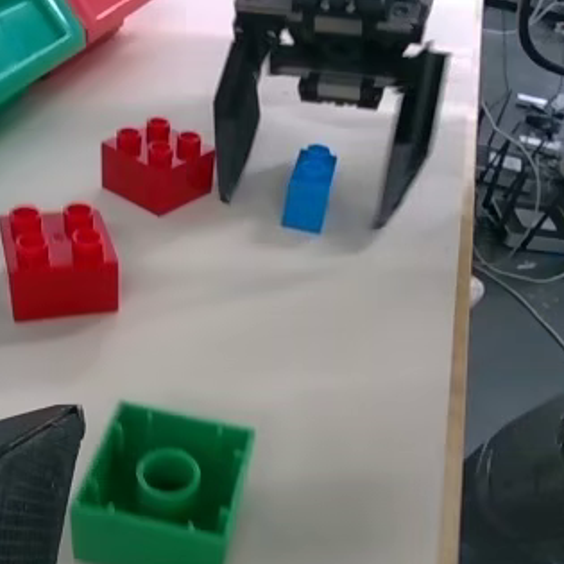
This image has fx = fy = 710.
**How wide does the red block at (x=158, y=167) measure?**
Roughly 1.7 in.

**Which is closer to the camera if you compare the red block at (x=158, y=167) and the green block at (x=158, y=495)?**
The green block.

